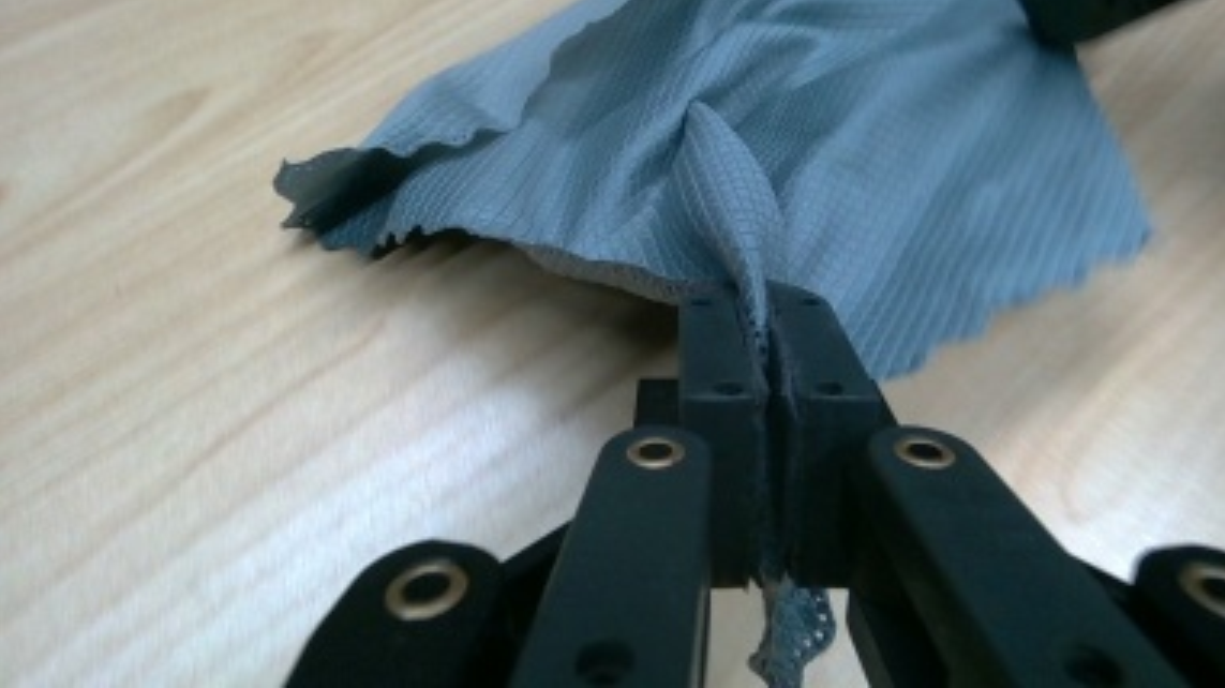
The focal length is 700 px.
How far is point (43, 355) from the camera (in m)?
0.148
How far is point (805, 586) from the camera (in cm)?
8.1
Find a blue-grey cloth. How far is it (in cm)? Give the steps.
Location: (795, 117)
Edge pixels: (361, 146), (1114, 146)
Size in pixels = 1114 - 361 = 753 px
Physical size: about 16.7 cm
Distance = focal length * physical size / size in pixels = 700 * 16.7 / 753 = 15.5 cm
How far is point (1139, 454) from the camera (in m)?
0.146
